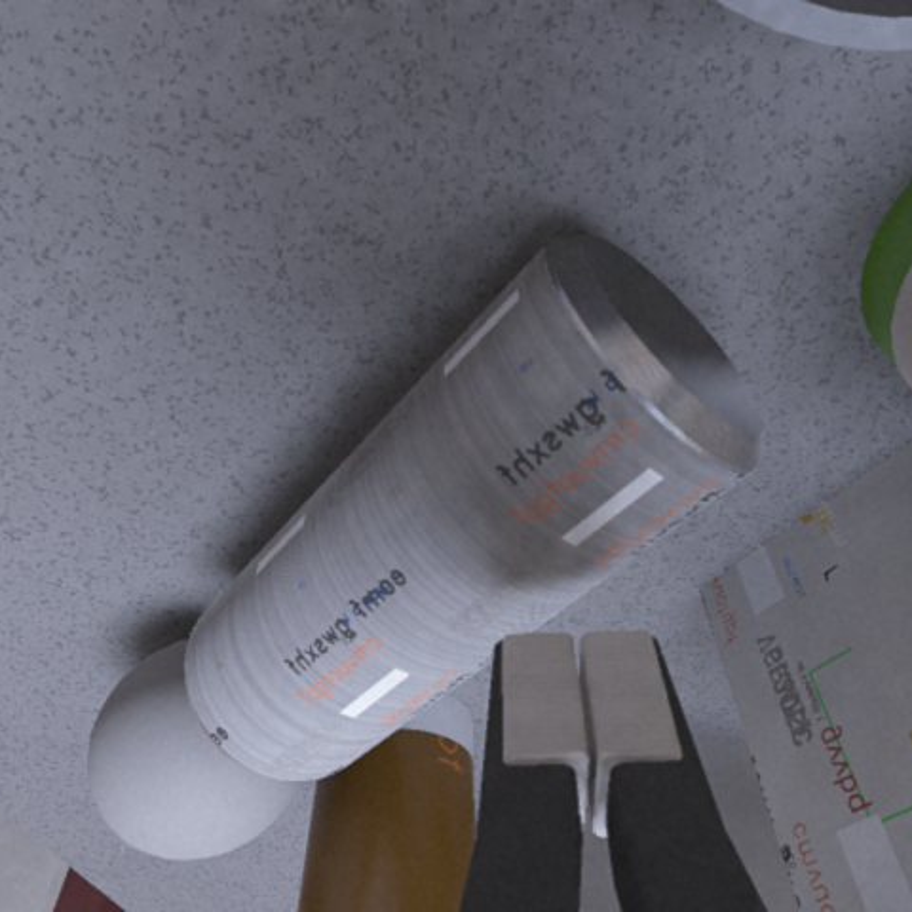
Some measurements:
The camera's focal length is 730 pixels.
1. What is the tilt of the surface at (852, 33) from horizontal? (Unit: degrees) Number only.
0
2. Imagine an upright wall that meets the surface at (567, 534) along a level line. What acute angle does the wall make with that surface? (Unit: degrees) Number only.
86
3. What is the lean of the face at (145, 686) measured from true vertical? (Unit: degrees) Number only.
2
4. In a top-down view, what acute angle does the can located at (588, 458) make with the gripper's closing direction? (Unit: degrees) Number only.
48
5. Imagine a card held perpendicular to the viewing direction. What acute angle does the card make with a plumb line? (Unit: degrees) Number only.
49
